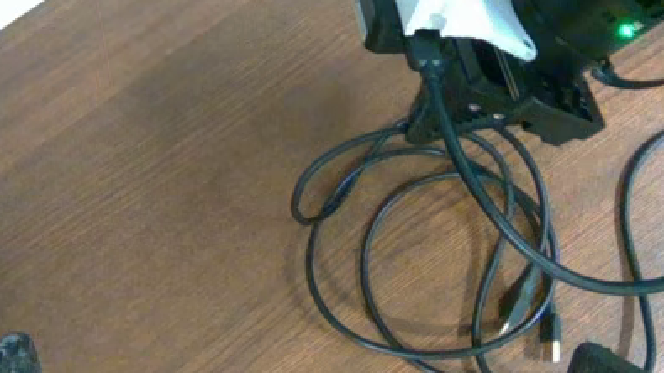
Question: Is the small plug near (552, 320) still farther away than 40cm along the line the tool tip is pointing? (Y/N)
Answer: N.

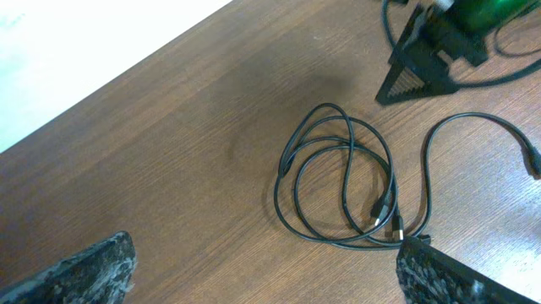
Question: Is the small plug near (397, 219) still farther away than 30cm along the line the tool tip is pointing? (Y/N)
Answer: N.

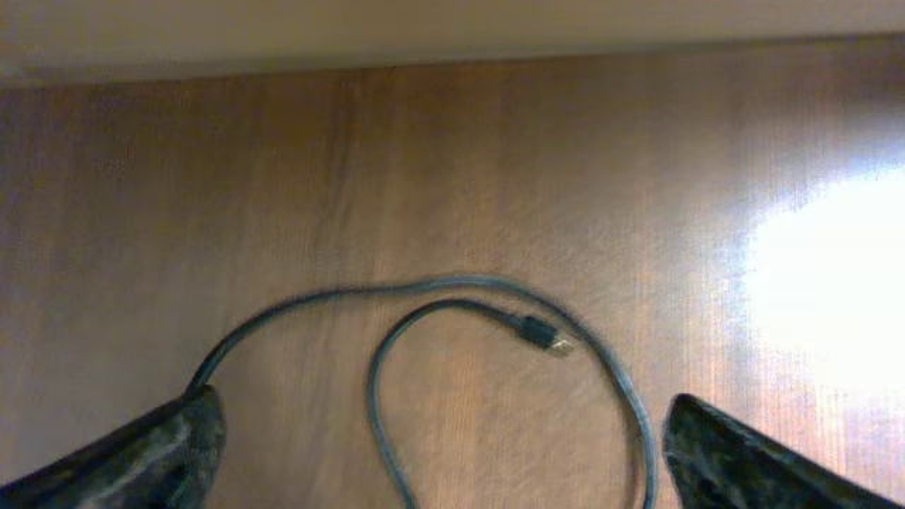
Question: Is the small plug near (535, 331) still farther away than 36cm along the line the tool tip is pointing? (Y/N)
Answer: N.

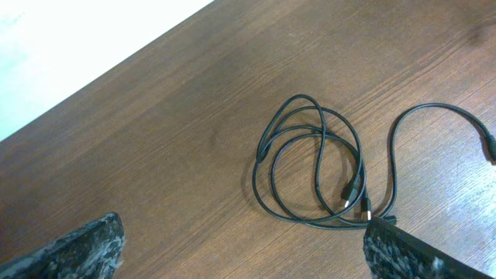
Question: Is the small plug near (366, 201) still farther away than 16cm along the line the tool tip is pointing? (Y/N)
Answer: Y.

